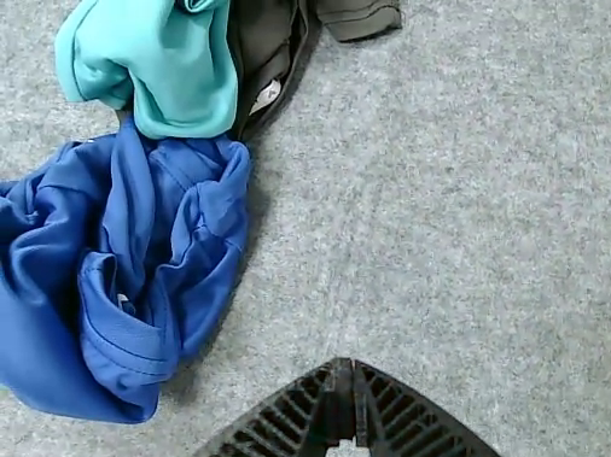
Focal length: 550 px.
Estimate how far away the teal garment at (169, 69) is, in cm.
27.5
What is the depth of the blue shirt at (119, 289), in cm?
28.5
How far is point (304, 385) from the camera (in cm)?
12.1
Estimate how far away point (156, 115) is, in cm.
28.4
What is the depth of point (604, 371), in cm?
29.4
